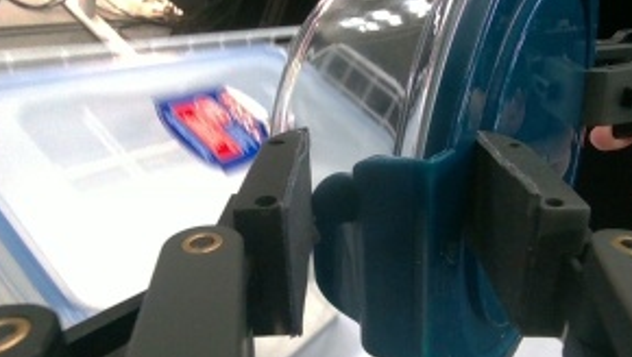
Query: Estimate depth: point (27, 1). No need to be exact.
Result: Depth: 1.79 meters.
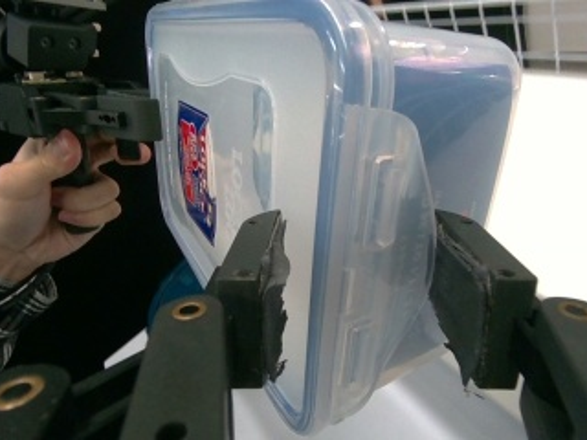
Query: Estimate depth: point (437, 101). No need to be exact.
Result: Depth: 0.10 meters.
